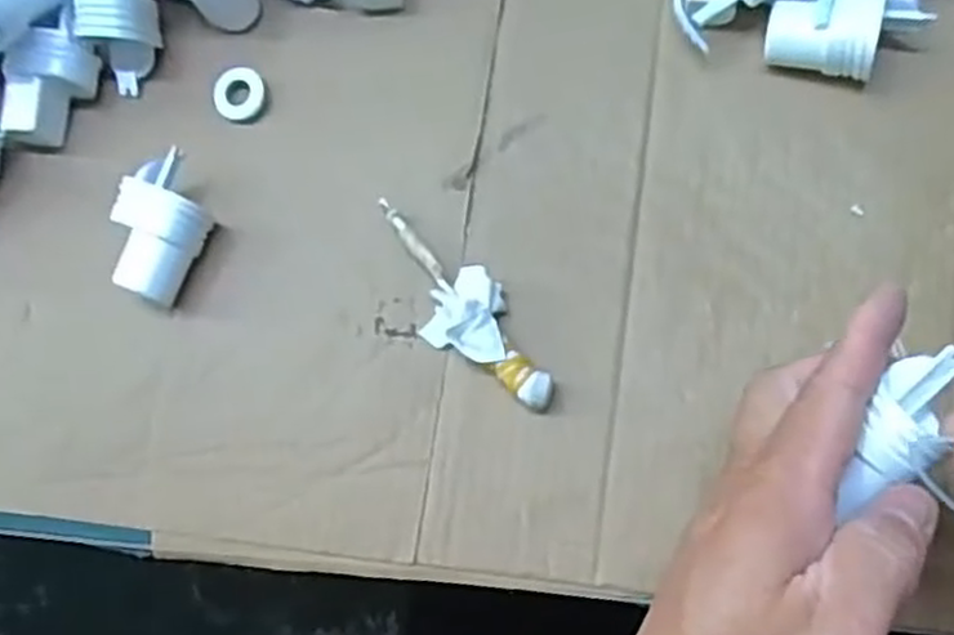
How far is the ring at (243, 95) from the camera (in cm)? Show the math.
Opposite edges: (239, 66), (239, 124)
Actual size across the view ≈ 2.5 cm
Size in the image = 124 − 66 = 58 px
Focal length ≈ 910 px
Depth = focal length × actual size / size in the image = 910 × 2.5 / 58 = 39.2 cm
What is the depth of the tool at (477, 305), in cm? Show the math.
Opposite edges: (379, 198), (545, 412)
Actual size across the view ≈ 10.9 cm
Size in the image = √((545 − 379)² + (412 − 198)²) = 271 px
Depth = focal length × actual size / size in the image = 910 × 10.9 / 271 = 36.6 cm
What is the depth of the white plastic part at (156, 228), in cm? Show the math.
Opposite edges: (171, 149), (170, 308)
Actual size across the view ≈ 6.6 cm
Size in the image = √((171 − 170)² + (308 − 149)²) = 159 px
Depth = focal length × actual size / size in the image = 910 × 6.6 / 159 = 37.8 cm
